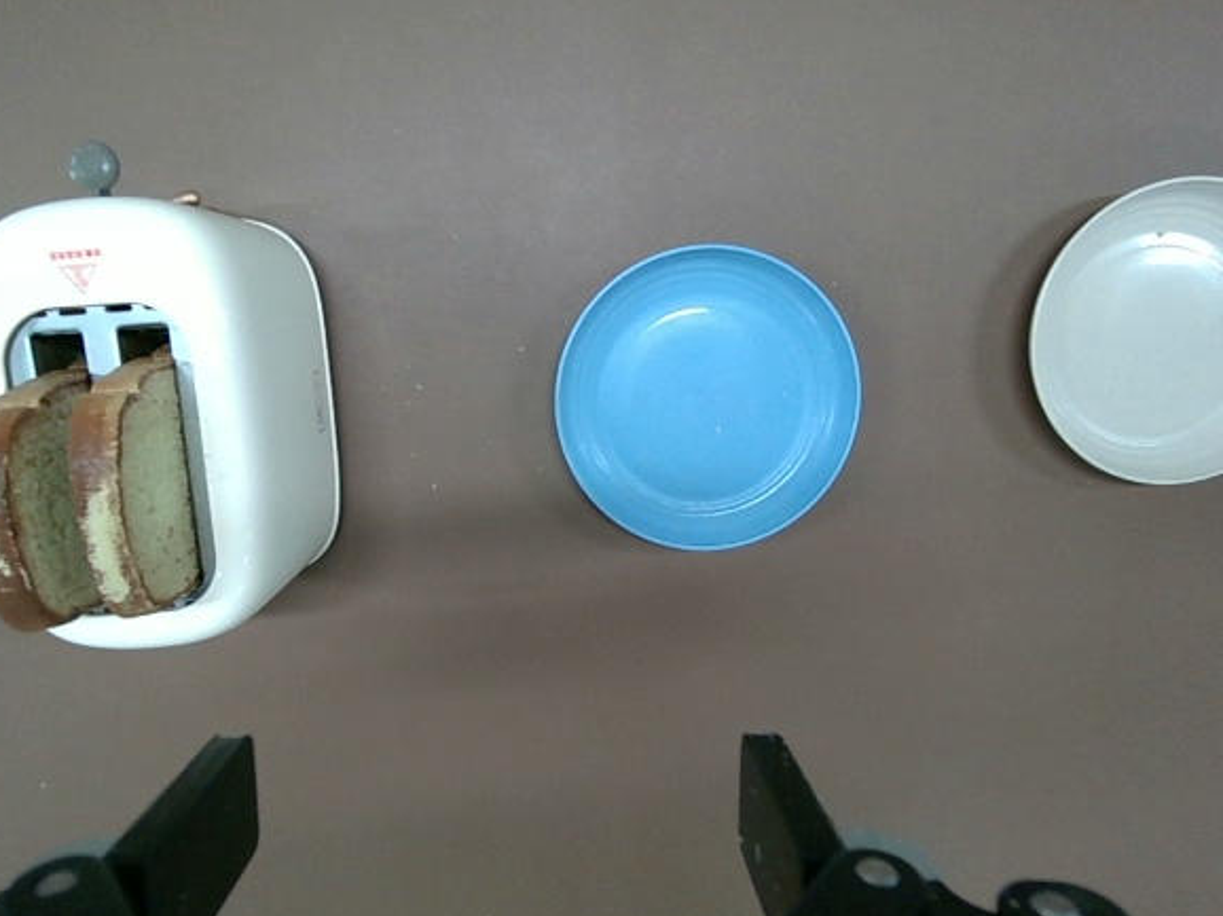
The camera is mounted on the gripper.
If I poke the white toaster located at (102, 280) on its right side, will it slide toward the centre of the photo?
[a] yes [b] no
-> [b] no
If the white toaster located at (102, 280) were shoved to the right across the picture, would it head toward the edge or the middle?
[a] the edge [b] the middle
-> [b] the middle
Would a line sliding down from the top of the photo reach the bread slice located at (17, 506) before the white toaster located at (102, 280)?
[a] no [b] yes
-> [a] no
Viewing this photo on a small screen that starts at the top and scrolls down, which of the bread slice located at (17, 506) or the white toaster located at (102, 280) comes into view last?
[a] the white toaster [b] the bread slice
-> [b] the bread slice
